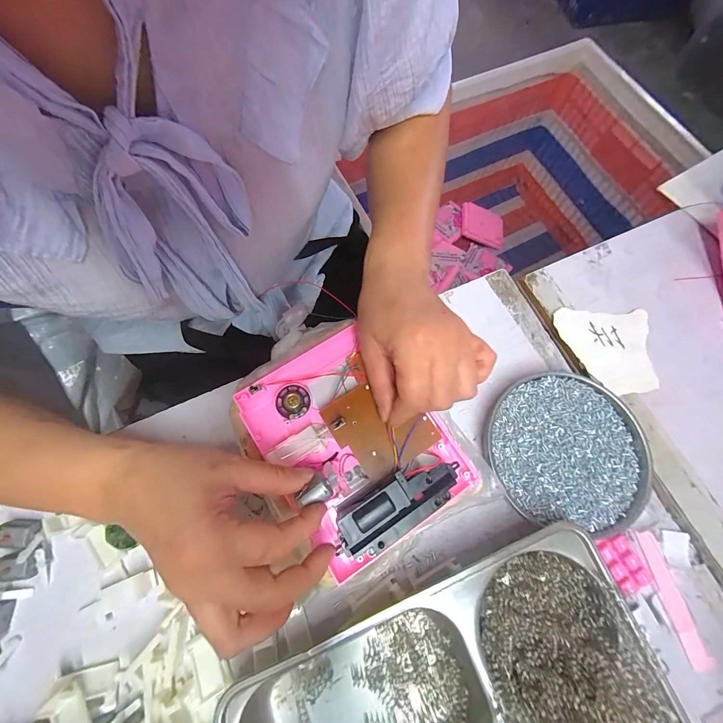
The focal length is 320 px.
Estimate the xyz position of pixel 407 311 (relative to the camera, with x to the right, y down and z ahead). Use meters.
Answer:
(0.031, -0.034, 0.221)

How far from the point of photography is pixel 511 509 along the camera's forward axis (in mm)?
284

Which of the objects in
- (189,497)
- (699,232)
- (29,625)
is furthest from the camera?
(699,232)

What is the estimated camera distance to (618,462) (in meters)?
0.28

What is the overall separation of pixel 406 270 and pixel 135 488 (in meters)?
0.23

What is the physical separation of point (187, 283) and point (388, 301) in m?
0.15

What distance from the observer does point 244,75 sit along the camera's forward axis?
0.583 ft

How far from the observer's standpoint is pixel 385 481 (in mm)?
251

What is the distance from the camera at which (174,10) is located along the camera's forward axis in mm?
146

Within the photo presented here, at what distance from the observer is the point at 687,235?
1.218ft

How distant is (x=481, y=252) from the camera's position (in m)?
1.11

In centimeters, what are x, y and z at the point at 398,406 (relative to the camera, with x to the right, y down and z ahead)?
(2.7, 3.2, 23.0)

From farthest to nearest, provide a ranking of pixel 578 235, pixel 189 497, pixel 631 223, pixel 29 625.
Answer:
1. pixel 578 235
2. pixel 631 223
3. pixel 29 625
4. pixel 189 497

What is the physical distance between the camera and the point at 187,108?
17.6cm

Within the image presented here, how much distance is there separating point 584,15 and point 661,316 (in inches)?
82.47

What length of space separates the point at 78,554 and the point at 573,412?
0.44 m

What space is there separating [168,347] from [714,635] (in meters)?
0.56

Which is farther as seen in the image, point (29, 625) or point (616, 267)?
point (616, 267)

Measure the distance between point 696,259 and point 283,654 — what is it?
0.56m

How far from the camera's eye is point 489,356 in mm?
245

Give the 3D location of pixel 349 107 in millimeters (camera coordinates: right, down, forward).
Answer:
(-9, -193, 245)

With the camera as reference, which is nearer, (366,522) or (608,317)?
(366,522)

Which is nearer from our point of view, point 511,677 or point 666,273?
point 511,677
